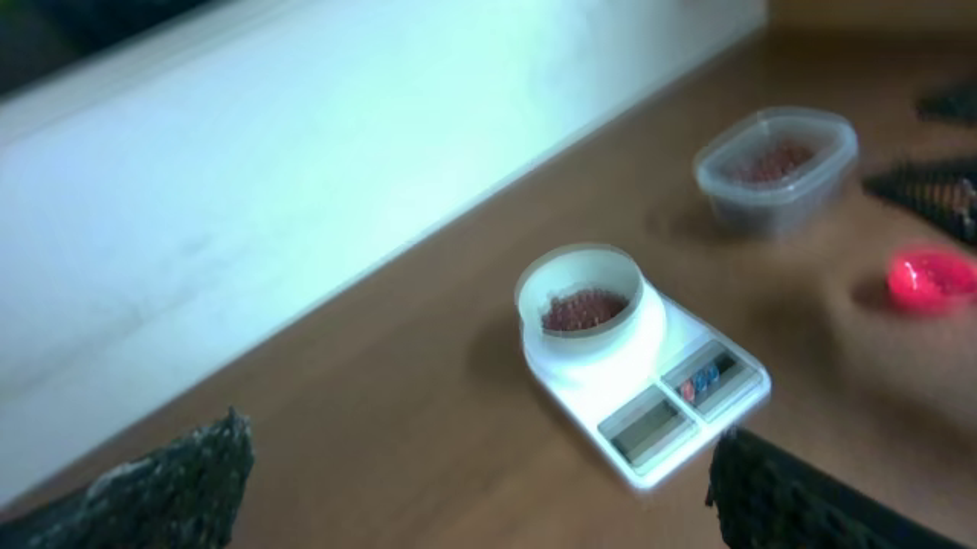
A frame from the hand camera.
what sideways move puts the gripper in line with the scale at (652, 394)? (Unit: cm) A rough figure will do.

right: 14

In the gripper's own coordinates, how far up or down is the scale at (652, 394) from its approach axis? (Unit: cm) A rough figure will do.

down: 22

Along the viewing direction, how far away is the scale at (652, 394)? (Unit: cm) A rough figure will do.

44

